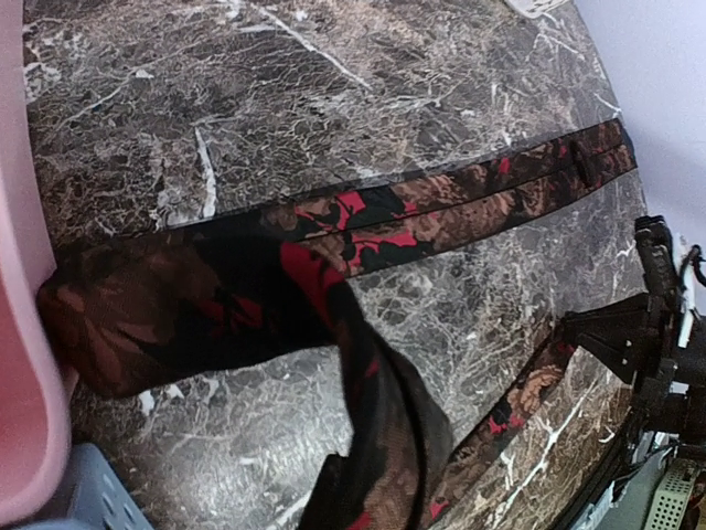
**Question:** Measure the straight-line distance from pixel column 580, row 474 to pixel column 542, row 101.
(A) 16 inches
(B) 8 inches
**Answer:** (A) 16 inches

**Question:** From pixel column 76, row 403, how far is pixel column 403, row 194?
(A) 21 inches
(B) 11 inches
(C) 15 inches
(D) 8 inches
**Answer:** (D) 8 inches

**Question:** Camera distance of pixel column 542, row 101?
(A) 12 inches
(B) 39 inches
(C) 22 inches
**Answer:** (A) 12 inches

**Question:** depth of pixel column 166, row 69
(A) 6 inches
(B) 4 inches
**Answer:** (A) 6 inches

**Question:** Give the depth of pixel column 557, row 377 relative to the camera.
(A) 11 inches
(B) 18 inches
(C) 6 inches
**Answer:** (A) 11 inches

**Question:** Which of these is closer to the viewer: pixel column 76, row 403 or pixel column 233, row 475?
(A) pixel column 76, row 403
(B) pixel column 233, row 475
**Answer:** (A) pixel column 76, row 403

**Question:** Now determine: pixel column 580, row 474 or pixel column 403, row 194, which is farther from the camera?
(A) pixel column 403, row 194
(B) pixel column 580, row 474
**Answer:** (B) pixel column 580, row 474

